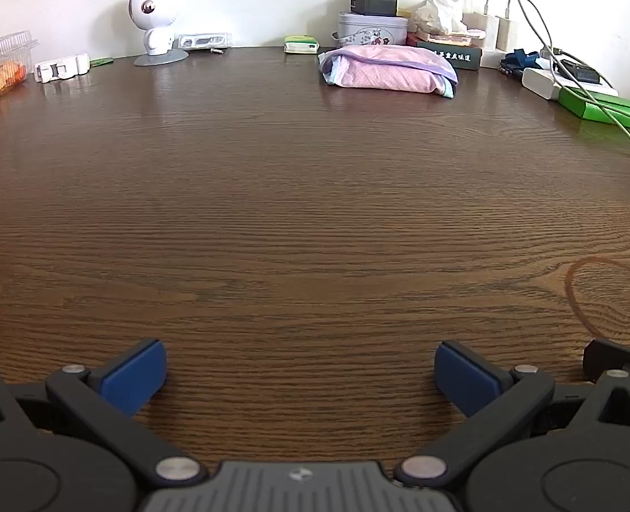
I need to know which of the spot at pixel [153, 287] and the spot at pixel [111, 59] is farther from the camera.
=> the spot at pixel [111, 59]
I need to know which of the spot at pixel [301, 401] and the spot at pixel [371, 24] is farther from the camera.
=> the spot at pixel [371, 24]
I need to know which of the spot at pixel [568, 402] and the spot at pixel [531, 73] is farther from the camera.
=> the spot at pixel [531, 73]
